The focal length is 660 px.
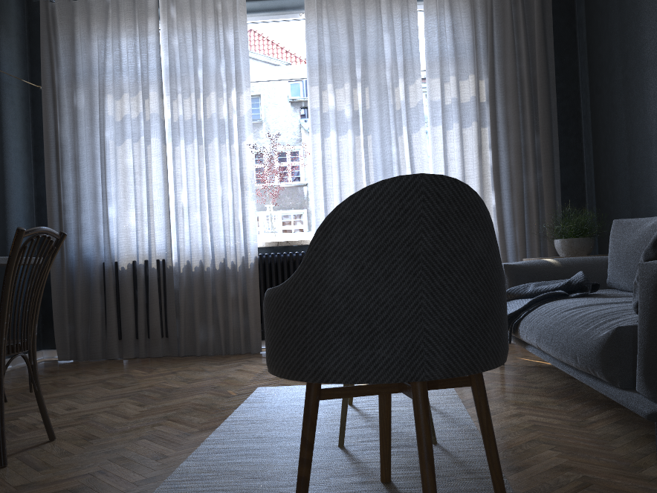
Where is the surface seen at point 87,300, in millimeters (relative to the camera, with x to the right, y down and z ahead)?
(-1848, 411, 5101)

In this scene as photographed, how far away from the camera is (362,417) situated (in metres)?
2.65

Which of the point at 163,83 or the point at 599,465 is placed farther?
the point at 163,83

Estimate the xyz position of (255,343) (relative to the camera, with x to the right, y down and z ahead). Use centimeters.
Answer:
(-54, 73, 492)

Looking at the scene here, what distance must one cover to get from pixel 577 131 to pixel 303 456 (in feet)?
13.5

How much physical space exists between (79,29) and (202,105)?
1148mm

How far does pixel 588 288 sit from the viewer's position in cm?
298

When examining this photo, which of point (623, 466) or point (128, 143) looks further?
point (128, 143)

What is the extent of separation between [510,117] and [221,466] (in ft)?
11.8

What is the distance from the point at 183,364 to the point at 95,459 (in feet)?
7.44

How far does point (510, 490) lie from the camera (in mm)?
1721

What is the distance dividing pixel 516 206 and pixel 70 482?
144 inches

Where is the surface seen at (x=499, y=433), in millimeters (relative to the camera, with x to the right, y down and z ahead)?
(607, 661, 2309)

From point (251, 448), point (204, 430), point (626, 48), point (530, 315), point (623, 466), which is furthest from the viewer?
point (626, 48)

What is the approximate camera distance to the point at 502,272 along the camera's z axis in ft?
5.29

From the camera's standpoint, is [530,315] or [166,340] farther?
[166,340]

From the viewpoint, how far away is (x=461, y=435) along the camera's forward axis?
2.29 metres

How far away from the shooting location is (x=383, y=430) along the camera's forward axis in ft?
5.99

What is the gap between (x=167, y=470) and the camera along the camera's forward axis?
82.6 inches

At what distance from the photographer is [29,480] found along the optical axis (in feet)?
6.81

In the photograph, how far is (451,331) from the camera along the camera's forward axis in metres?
1.47

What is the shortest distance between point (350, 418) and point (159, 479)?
0.88 m

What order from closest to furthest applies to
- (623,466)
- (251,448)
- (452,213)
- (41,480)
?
(452,213)
(623,466)
(41,480)
(251,448)
